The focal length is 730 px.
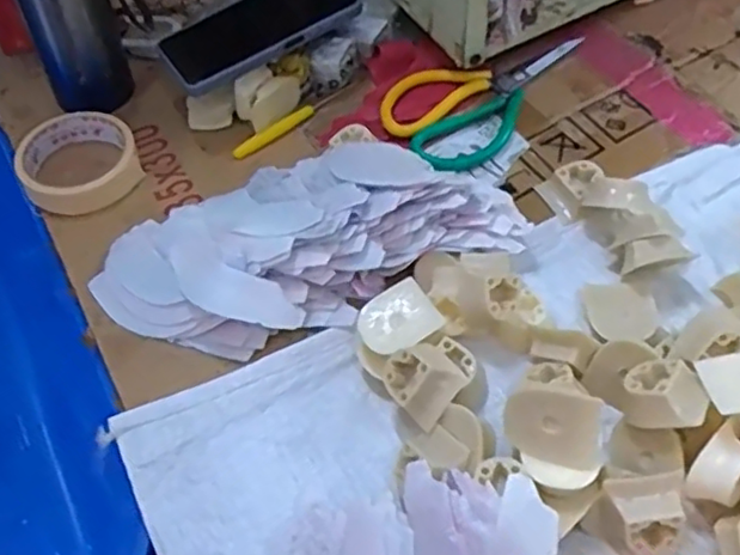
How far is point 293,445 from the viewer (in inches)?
18.12

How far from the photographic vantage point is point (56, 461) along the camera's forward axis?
67.2cm

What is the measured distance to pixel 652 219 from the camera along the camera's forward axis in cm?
49.3

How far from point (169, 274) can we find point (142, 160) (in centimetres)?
14.0

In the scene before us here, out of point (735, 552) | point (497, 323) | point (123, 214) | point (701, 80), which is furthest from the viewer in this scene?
point (701, 80)

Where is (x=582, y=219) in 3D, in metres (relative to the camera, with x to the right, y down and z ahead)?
(0.156, -0.043, 0.544)

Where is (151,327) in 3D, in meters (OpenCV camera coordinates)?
(-0.151, 0.034, 0.498)

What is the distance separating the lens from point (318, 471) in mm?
452

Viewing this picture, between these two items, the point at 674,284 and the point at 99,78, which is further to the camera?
the point at 99,78

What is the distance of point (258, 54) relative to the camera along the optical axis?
22.40 inches

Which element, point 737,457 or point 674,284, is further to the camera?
point 674,284

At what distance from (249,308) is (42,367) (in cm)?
34.8

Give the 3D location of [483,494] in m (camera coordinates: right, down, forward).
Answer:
(0.057, 0.109, 0.376)

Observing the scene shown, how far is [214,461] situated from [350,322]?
128 millimetres

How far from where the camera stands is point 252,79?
586 millimetres

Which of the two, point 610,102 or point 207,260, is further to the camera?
point 610,102

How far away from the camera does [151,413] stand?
1.502ft

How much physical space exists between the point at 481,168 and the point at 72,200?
321mm

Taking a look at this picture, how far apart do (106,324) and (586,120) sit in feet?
1.329

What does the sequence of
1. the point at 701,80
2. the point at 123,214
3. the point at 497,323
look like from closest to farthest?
the point at 497,323 < the point at 123,214 < the point at 701,80

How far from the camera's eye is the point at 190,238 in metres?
0.514

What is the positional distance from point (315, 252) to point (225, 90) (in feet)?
0.645

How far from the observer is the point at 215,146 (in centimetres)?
60.6
